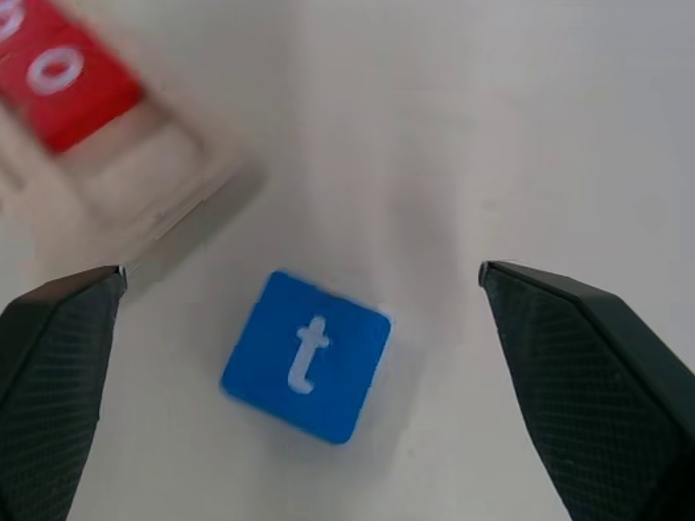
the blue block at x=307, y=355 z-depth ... 12 cm
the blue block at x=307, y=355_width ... 3 cm
